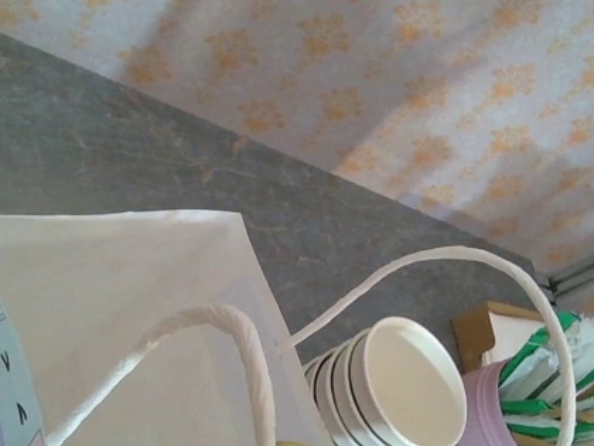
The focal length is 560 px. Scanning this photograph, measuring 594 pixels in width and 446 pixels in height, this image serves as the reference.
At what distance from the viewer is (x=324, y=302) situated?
2.024 ft

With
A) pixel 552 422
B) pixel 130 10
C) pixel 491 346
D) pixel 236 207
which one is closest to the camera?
pixel 552 422

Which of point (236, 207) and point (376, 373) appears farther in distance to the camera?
point (236, 207)

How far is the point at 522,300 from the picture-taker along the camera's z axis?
86.1 cm

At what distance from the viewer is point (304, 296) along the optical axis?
1.979 feet

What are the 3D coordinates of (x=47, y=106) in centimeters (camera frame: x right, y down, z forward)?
(-24.4, -11.3, 53.8)

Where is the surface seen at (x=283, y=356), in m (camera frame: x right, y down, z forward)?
(-0.005, 0.048, 0.196)

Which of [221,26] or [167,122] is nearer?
[221,26]

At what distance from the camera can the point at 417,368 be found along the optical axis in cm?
35.9

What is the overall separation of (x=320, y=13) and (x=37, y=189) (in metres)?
0.318

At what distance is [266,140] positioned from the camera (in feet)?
2.285

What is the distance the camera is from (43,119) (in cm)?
52.8

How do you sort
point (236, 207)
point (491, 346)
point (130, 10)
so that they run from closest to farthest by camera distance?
point (130, 10) → point (236, 207) → point (491, 346)

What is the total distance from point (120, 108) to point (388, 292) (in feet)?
1.239

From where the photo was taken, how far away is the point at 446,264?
0.793m

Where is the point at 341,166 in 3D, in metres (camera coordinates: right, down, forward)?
(0.057, -0.073, 0.740)

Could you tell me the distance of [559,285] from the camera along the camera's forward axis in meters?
0.978

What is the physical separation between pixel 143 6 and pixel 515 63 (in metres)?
0.393

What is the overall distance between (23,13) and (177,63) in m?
0.155

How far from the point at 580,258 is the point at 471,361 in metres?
0.382

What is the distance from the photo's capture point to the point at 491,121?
2.275ft

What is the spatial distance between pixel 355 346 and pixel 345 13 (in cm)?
35.5

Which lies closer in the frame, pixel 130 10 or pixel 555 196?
pixel 130 10
